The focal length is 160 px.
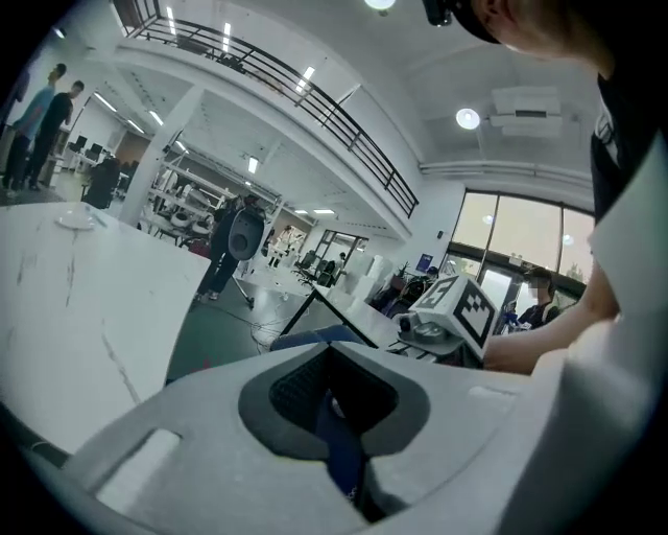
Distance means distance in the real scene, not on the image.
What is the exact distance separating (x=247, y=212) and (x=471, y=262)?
173.43 inches

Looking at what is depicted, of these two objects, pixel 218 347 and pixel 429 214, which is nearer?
pixel 218 347

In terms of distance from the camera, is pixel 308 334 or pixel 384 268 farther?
pixel 384 268

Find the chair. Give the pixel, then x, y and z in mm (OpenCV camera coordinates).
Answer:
[314, 338], at (-50, 213, 439)

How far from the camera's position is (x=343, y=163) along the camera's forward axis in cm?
258.3

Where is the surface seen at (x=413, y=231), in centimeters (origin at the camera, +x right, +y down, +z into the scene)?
(232.9, -97.7, 410.5)

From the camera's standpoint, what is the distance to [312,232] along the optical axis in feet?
20.843

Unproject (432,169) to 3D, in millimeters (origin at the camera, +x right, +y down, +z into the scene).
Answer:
(3009, -2865, 3785)

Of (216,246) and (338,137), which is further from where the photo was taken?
(338,137)

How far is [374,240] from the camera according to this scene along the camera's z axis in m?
5.011

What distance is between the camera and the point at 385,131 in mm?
3093

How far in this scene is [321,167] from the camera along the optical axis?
104.46 inches

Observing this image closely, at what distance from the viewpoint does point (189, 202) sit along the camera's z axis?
1819mm

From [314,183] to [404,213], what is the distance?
8.292ft

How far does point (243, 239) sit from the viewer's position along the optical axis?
1330 mm

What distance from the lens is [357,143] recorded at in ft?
9.230

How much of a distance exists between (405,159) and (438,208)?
1655mm

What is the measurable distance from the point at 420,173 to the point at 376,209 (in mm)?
2525
